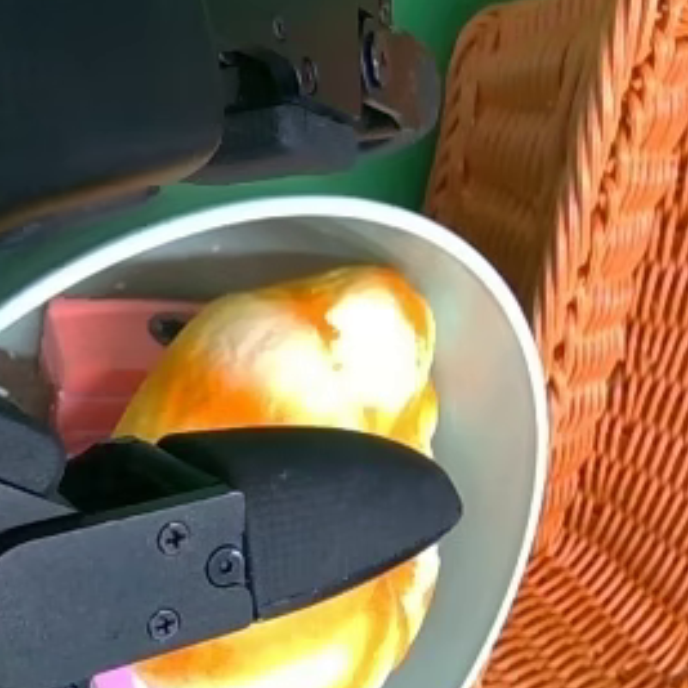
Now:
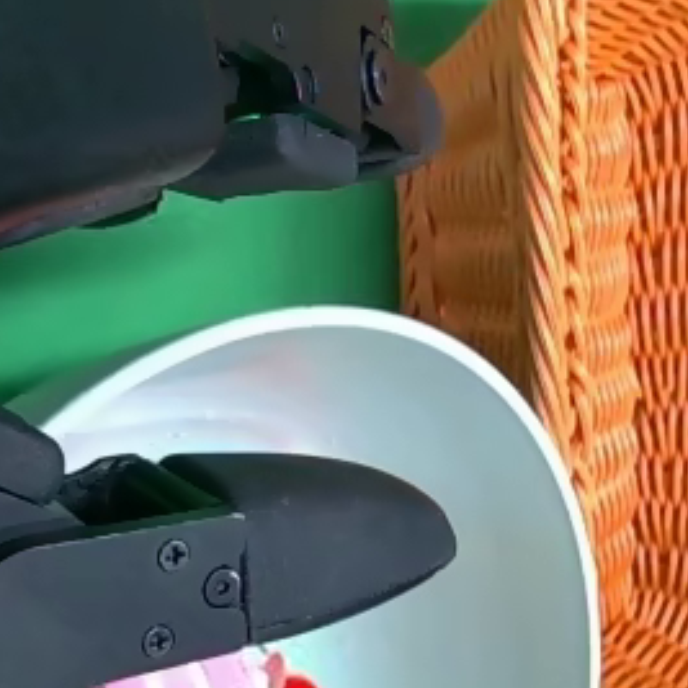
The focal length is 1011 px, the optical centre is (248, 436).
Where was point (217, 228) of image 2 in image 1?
hidden
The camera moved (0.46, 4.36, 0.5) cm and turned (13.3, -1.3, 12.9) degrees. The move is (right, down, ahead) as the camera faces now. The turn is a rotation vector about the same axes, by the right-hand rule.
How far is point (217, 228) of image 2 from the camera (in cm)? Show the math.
Same point in image 1: hidden, so can't triangulate
Depth by eye ≈ 28.6 cm
